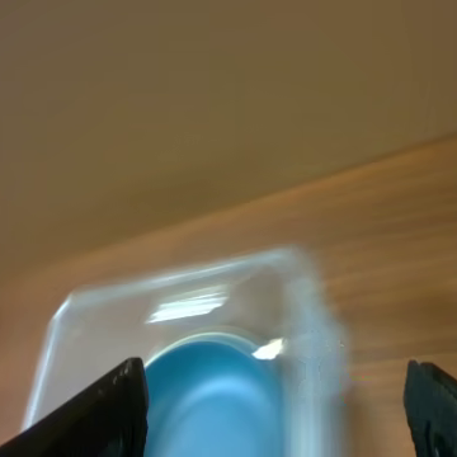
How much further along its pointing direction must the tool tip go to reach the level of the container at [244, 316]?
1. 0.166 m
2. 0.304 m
2
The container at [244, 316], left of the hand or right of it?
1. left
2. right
1
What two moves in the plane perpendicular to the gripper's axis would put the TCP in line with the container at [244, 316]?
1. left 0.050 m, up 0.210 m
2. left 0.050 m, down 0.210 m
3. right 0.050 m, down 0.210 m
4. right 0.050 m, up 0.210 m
2
